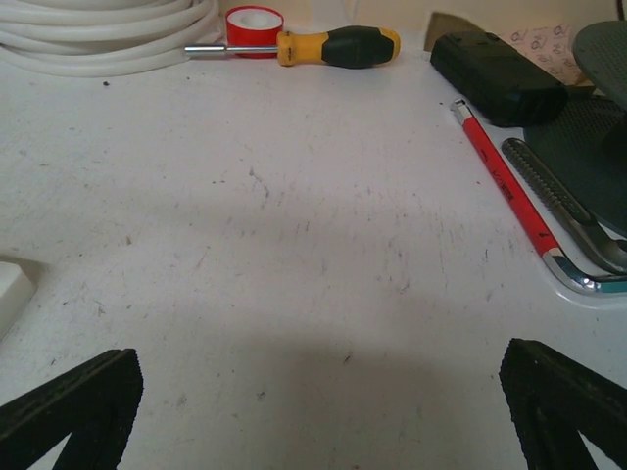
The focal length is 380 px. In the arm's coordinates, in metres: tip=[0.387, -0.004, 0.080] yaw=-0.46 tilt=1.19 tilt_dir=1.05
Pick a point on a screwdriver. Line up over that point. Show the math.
Screwdriver: at (349, 46)
Spot straight below the gripper: (289, 434)
Gap right in the image ≈ 0.034 m
Gap up in the image ≈ 0.296 m
Image right, in the arm's axes = (cos(yaw), sin(yaw)) = (cos(-0.46), sin(-0.46)) = (0.896, -0.444)
Image up, in the arm's axes = (-sin(yaw), cos(yaw)) = (0.444, 0.896)
Move = gap right · image right + gap up · image up = 0.034 · (0.896, -0.444) + 0.296 · (0.444, 0.896) = (0.162, 0.250) m
New position = tip + move = (0.387, -0.004) + (0.162, 0.250) = (0.549, 0.246) m
Length of the move = √(0.162² + 0.250²) = 0.298 m
Lined up before moving (within 0.02 m)? 0.298 ≥ 0.02, so no
